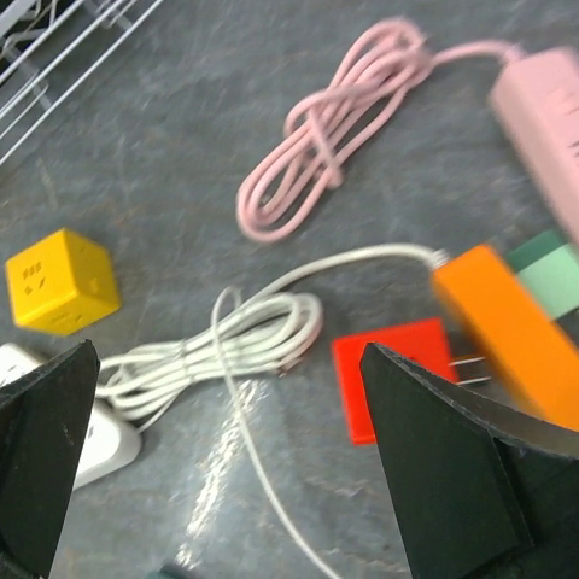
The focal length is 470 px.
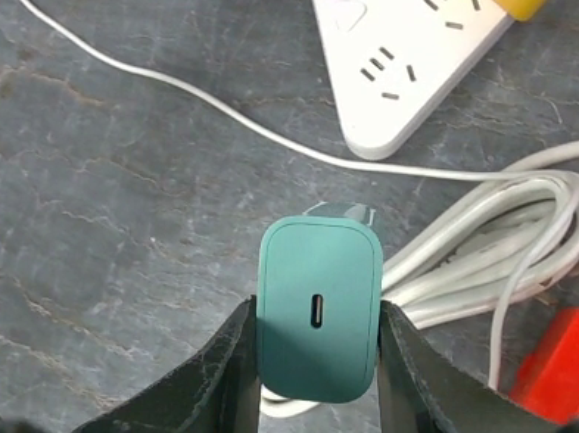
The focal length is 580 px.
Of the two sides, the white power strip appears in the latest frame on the right.
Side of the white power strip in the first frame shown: left.
